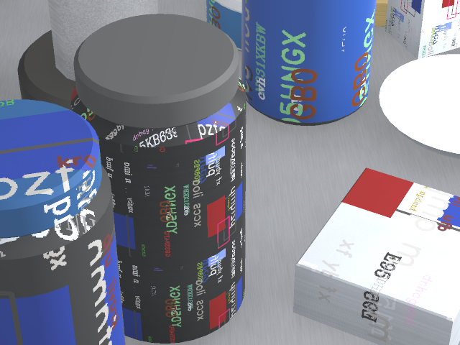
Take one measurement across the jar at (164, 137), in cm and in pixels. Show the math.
Actual span ≈ 14.3 cm
Endpoints: (142, 15), (201, 337)
Span in the image = sqrt((201 - 142)^2 + (337 - 15)^2) = 327 px
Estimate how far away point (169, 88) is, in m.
0.413
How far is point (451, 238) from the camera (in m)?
0.500
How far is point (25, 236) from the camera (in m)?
0.345
